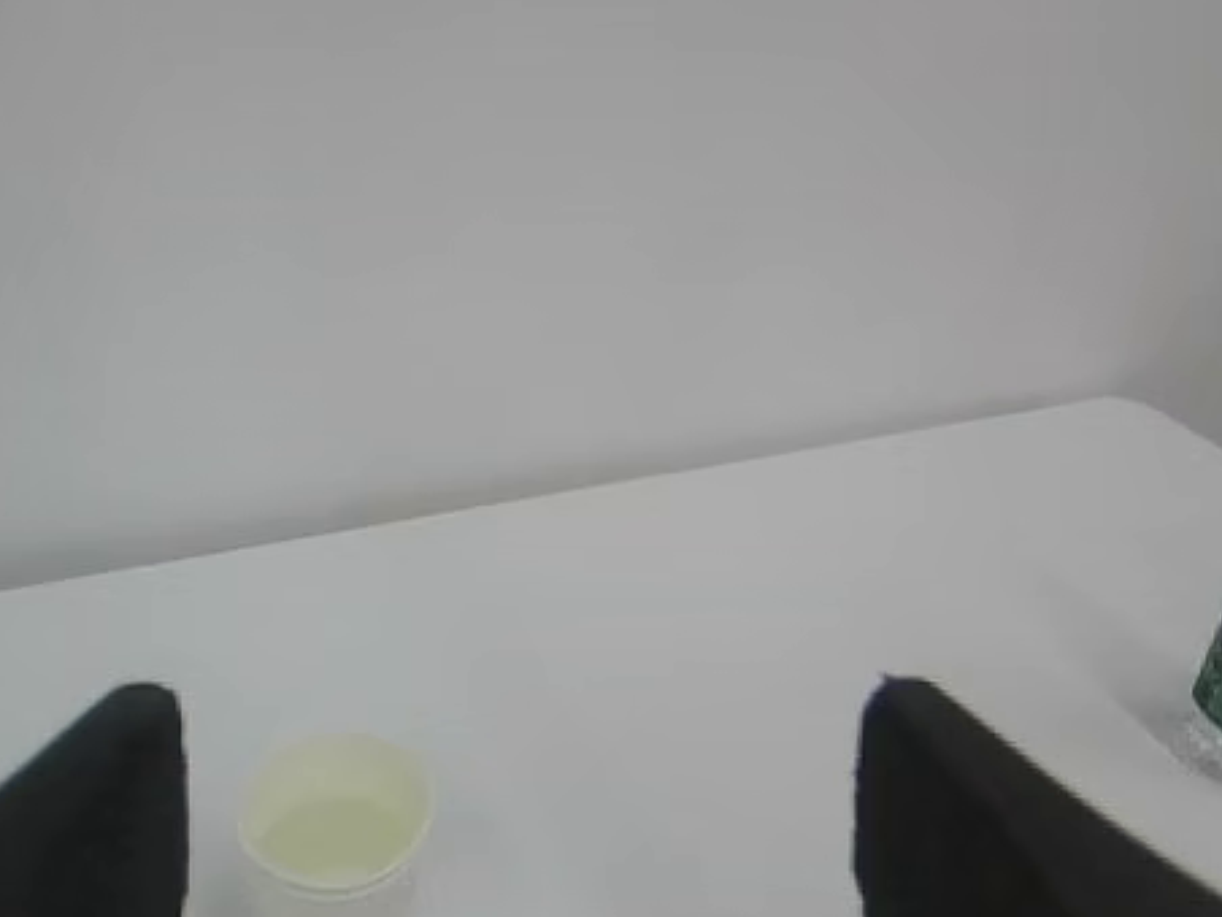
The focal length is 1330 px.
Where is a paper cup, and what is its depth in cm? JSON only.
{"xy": [339, 810], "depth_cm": 50.5}
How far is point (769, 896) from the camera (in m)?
0.56
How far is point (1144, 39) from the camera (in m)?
0.79
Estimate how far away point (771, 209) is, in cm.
76.7
